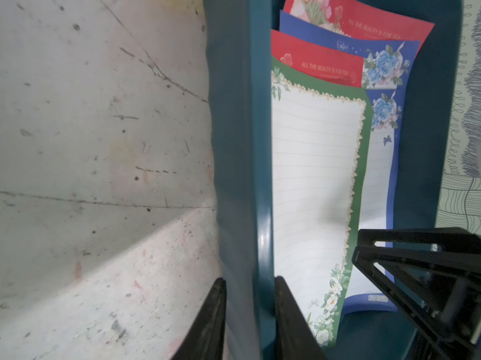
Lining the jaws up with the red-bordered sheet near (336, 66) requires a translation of 7.6 cm right and 8.8 cm up.
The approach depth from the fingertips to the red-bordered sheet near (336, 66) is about 13.6 cm.
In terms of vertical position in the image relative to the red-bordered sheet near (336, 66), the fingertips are further down.
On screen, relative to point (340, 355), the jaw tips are higher.
